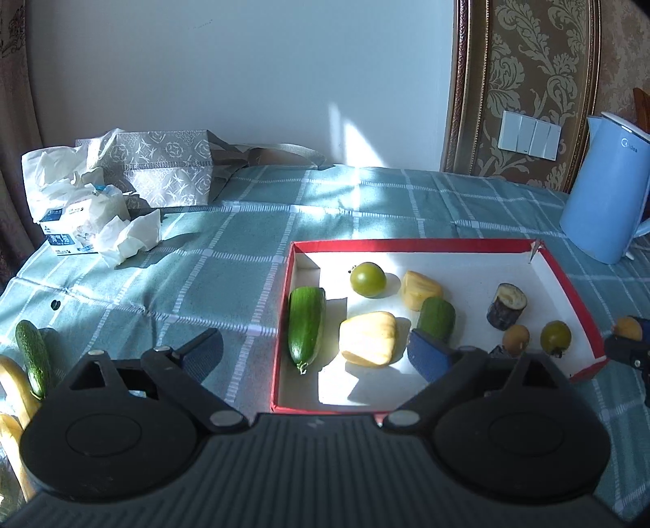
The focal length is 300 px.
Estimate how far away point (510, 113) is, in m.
0.494
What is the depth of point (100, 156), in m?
0.397
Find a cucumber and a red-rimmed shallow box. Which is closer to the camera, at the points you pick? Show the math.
Cucumber: pixel (305, 299), depth ≈ 25.6 cm
Red-rimmed shallow box: pixel (470, 268), depth ≈ 32.2 cm
Comparison: 25.6 < 32.2
Answer: cucumber
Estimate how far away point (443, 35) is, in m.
0.456
